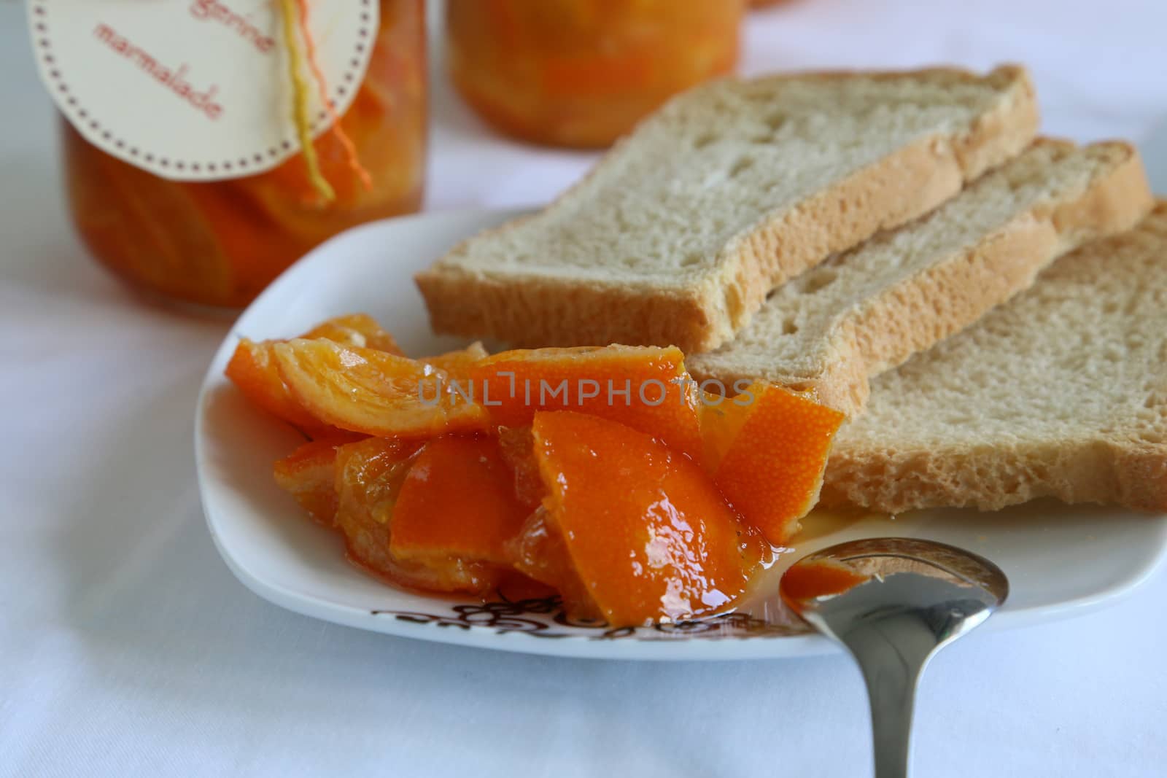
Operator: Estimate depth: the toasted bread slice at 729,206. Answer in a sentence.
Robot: From the viewpoint of this photo, the toasted bread slice at 729,206 is 29.5 centimeters away.
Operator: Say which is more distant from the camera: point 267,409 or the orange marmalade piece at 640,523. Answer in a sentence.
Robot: Depth comparison of point 267,409 and the orange marmalade piece at 640,523: the farther is point 267,409.
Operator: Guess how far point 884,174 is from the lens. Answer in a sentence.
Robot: The depth at point 884,174 is 29.4 centimeters.
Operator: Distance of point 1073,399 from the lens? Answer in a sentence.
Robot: Point 1073,399 sits 26.1 centimeters from the camera.
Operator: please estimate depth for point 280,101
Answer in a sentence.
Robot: From where the picture was taken, point 280,101 is about 29.3 centimeters away.
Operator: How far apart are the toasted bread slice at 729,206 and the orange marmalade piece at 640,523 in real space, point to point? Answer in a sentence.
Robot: The toasted bread slice at 729,206 and the orange marmalade piece at 640,523 are 8.7 centimeters apart.
